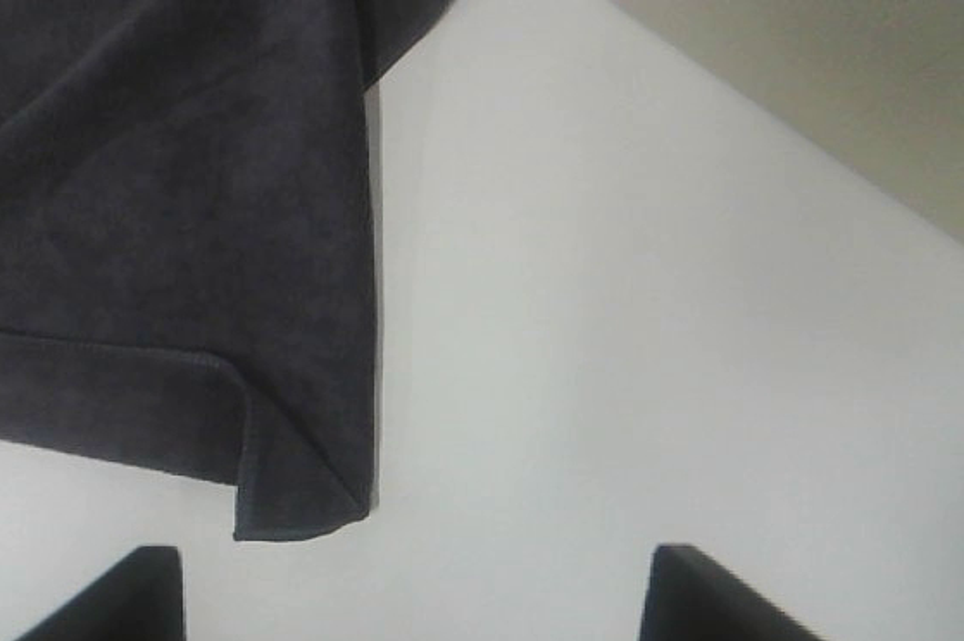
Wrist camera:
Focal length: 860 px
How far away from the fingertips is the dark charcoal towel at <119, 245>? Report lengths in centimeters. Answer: 31.6 cm
